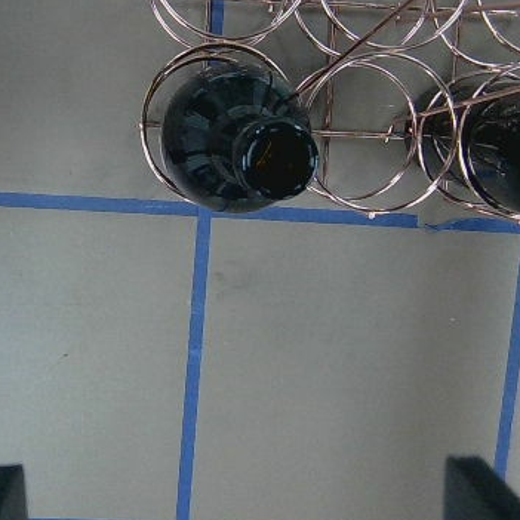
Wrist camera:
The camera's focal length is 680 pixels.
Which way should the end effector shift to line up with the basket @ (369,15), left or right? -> right
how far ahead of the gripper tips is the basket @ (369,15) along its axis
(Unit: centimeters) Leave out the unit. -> 32.8
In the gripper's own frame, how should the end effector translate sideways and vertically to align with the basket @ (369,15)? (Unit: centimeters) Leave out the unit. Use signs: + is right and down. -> [11.8, -17.1]
